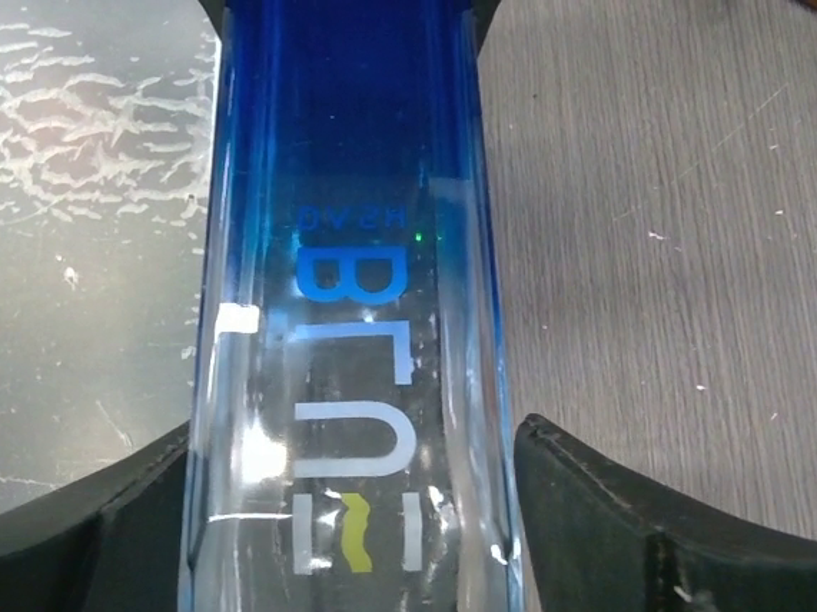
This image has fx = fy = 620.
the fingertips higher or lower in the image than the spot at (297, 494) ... higher
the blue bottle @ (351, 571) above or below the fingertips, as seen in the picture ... below
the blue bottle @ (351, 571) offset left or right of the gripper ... 0.2 cm left
